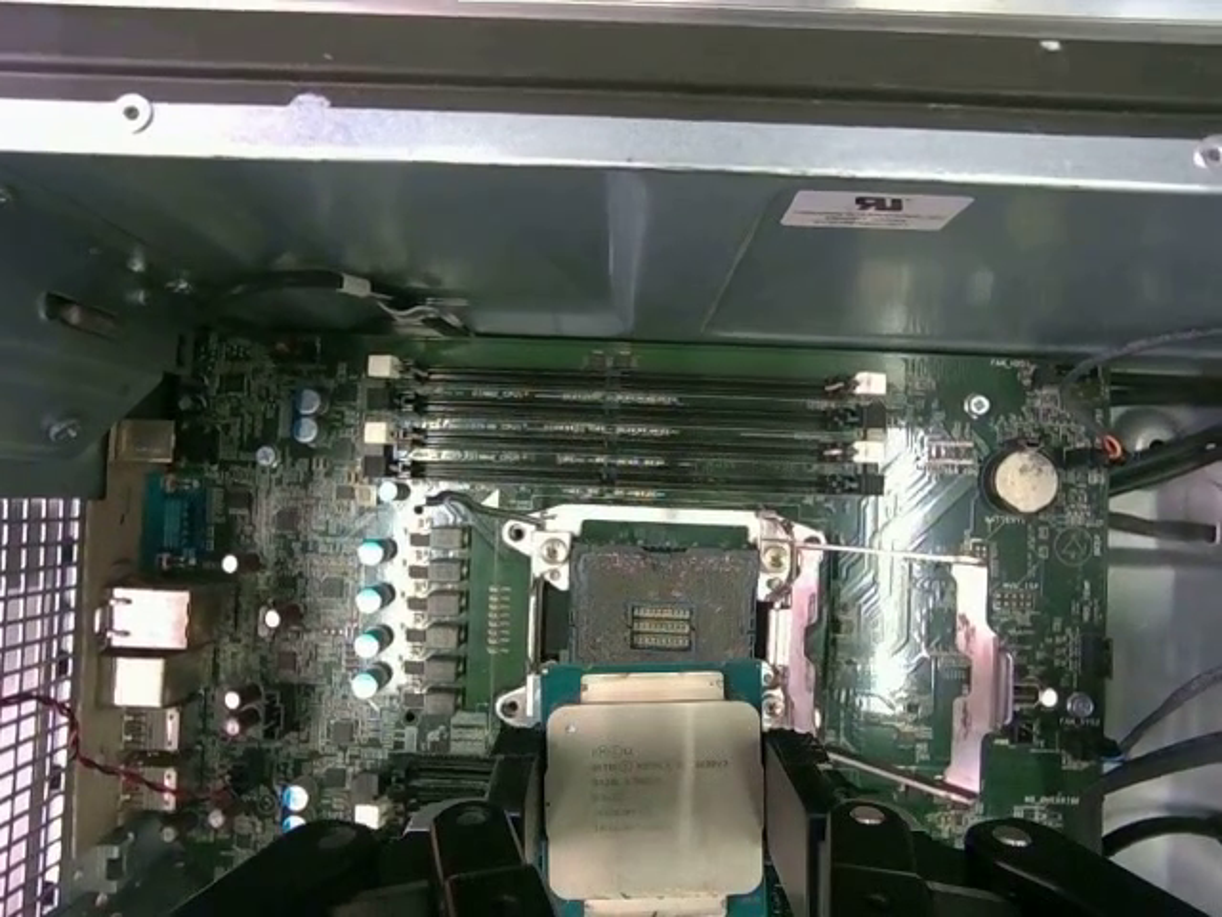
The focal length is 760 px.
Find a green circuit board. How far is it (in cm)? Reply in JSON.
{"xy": [867, 449], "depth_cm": 22.6}
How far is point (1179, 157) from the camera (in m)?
0.096
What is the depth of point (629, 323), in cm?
22.9
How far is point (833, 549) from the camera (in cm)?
22.0
